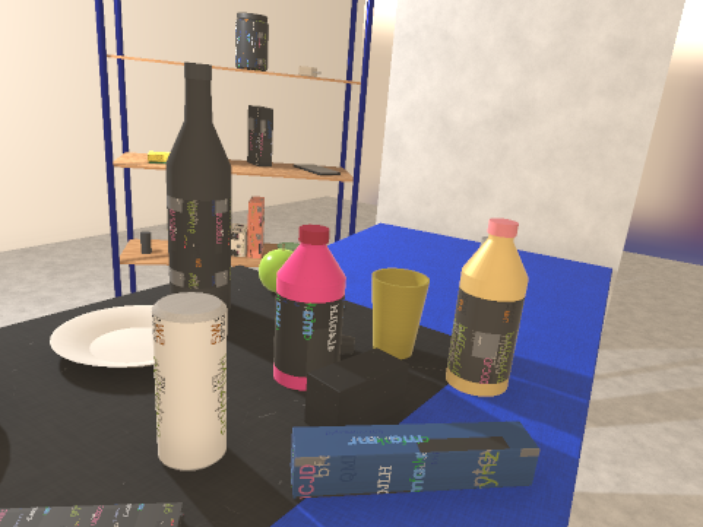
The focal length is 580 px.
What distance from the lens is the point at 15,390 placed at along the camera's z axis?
0.552 meters

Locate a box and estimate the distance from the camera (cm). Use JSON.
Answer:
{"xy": [409, 459], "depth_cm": 43.4}

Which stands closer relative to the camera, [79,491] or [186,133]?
[79,491]

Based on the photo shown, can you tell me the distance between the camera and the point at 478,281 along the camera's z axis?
569 mm

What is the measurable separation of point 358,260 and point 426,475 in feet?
2.048

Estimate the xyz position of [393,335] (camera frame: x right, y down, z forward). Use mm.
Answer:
(49, 82, 655)

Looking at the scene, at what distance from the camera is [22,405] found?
52.9 centimetres

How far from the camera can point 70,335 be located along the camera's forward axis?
0.641 meters

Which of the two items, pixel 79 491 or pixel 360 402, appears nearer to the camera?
pixel 79 491

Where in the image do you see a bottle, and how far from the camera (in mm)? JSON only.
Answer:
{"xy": [488, 314], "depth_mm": 572}

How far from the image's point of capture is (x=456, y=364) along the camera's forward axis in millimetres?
606

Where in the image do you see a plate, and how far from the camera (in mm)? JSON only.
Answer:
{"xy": [107, 337], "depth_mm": 660}

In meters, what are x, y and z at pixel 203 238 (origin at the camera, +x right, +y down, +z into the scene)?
(-0.177, -0.029, 0.712)

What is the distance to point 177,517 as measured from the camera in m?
0.393

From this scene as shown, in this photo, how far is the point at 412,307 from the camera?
64.4 centimetres

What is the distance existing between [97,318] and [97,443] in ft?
0.763

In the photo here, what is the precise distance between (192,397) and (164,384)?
0.022m

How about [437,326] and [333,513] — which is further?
[437,326]

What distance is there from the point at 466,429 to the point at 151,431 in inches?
10.68

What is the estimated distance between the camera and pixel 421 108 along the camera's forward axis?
123.8cm
